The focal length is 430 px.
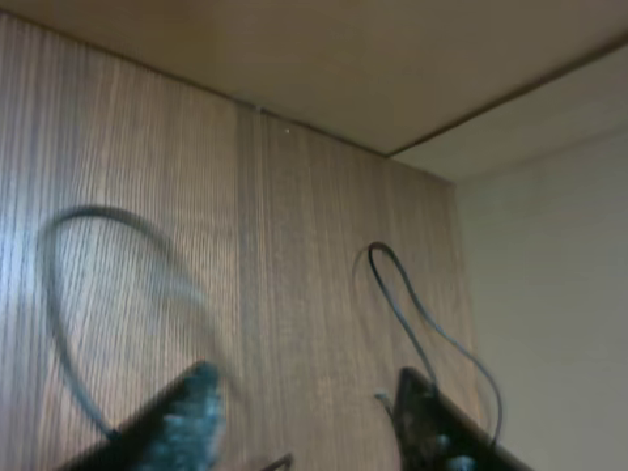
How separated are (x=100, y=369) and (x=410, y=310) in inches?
10.47

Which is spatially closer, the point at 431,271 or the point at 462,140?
the point at 462,140

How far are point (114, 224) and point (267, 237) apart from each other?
106 millimetres

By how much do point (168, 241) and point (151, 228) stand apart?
0.042 feet

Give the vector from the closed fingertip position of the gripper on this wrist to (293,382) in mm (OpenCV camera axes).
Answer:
(-13, 69, 201)

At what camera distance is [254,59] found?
27.7cm

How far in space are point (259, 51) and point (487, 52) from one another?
0.150 meters

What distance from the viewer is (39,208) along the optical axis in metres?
0.222

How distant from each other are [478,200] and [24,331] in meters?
0.419

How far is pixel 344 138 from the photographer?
1.253 ft

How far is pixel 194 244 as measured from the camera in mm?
273

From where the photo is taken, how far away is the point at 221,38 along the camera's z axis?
258mm

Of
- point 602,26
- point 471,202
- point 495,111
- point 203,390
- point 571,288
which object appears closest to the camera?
point 203,390

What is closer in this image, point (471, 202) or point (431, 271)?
point (431, 271)

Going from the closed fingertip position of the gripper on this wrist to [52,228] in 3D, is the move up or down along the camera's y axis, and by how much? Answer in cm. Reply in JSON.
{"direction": "up", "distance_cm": 3.8}

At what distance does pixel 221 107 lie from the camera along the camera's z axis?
0.311m

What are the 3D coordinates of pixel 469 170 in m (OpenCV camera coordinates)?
(0.164, -0.069, 0.451)

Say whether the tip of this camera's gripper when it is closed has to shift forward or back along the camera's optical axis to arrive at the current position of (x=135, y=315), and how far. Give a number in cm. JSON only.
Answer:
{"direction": "forward", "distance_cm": 14.4}

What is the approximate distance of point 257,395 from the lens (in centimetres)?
27.6

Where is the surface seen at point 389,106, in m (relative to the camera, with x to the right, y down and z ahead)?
(0.059, -0.102, 0.336)

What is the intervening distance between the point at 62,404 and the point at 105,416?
0.072ft

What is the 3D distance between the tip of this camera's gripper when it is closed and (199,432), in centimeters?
2.5

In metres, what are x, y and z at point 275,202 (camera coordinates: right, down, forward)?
(-0.030, -0.025, 0.323)

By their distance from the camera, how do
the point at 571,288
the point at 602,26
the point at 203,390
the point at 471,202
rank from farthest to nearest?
the point at 471,202
the point at 571,288
the point at 602,26
the point at 203,390

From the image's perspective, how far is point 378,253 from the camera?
38.5 cm

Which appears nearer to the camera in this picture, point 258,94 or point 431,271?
point 258,94

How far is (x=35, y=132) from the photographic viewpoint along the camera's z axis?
0.229 meters
